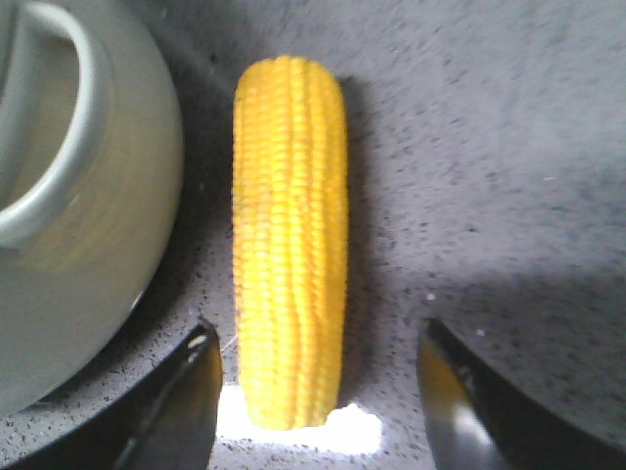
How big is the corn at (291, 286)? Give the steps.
Real size ≈ 14.9 cm
Edge pixels: (288, 57), (293, 428)
Size in the image = √((293 - 288)² + (428 - 57)²) = 371 px
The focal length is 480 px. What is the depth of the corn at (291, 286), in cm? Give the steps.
Depth = focal length × real size / size in the image = 480 × 14.9 / 371 = 19.3 cm
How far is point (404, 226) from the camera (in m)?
0.221
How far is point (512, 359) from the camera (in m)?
0.198
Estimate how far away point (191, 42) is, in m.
0.277
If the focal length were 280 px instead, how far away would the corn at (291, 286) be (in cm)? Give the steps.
Depth = focal length × real size / size in the image = 280 × 14.9 / 371 = 11.2 cm
